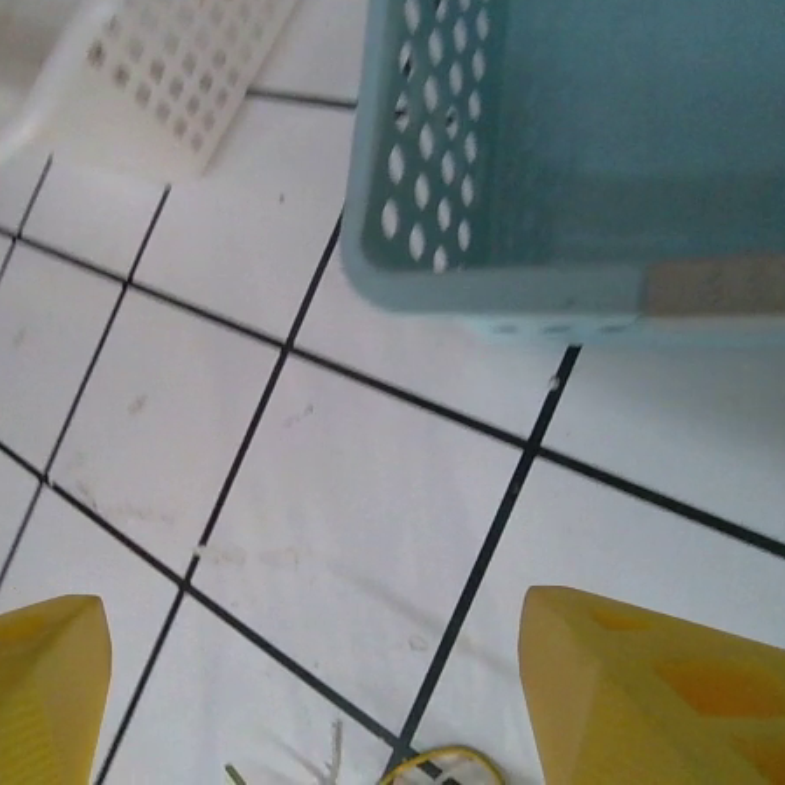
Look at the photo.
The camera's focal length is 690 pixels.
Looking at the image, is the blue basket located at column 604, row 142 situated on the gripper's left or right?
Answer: right
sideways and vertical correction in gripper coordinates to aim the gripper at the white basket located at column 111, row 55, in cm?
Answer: left: 6.2 cm, then up: 6.5 cm
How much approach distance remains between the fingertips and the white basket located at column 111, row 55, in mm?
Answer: 176 mm
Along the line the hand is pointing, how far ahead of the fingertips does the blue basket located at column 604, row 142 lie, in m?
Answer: 0.158 m
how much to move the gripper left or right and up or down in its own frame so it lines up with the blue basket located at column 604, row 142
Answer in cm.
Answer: right: 9.5 cm, then up: 4.1 cm
